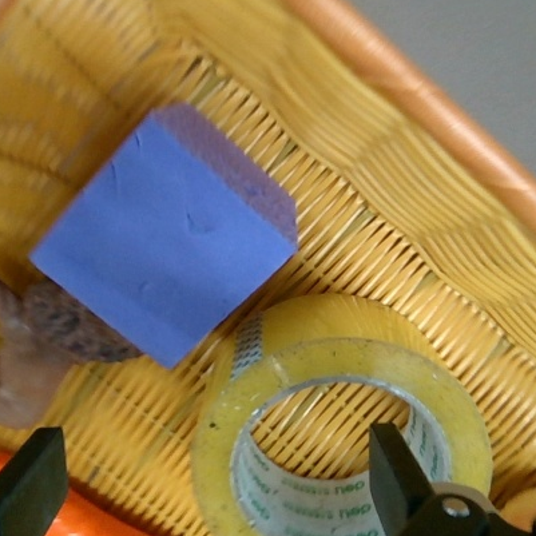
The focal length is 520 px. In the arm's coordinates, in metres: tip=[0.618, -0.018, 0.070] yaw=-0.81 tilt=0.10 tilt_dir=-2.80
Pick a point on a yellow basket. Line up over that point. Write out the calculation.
Yellow basket: pixel (76, 27)
Going straight down, the gripper lands at: (224, 399)
Offset right in the image ≈ -0.047 m
Offset up in the image ≈ 0.128 m
Image right, in the arm's axes = (cos(yaw), sin(yaw)) = (cos(-0.81), sin(-0.81)) = (0.689, -0.724)
Image up, in the arm's axes = (-sin(yaw), cos(yaw)) = (0.724, 0.689)
Move = offset right * image right + offset up * image up = -0.047 * (0.689, -0.724) + 0.128 * (0.724, 0.689) = (0.060, 0.122) m
New position = tip + move = (0.618, -0.018) + (0.060, 0.122) = (0.678, 0.104) m
Distance to move = sqrt(0.060^2 + 0.122^2) = 0.136 m
Lined up to begin with (within 0.02 m)? 0.136 >= 0.02, so no
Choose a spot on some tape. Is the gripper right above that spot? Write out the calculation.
Tape: pixel (269, 515)
Going straight down, the gripper lands at: (224, 399)
Offset right in the image ≈ 0.016 m
Offset up in the image ≈ -0.063 m
Image right, in the arm's axes = (cos(yaw), sin(yaw)) = (cos(-0.81), sin(-0.81)) = (0.689, -0.724)
Image up, in the arm's axes = (-sin(yaw), cos(yaw)) = (0.724, 0.689)
Move = offset right * image right + offset up * image up = 0.016 * (0.689, -0.724) + (-0.063) * (0.724, 0.689) = (-0.035, -0.055) m
New position = tip + move = (0.618, -0.018) + (-0.035, -0.055) = (0.583, -0.073) m
Distance to move = sqrt((-0.035)^2 + (-0.055)^2) = 0.065 m
Lined up (within 0.02 m)? 0.065 >= 0.02, so no
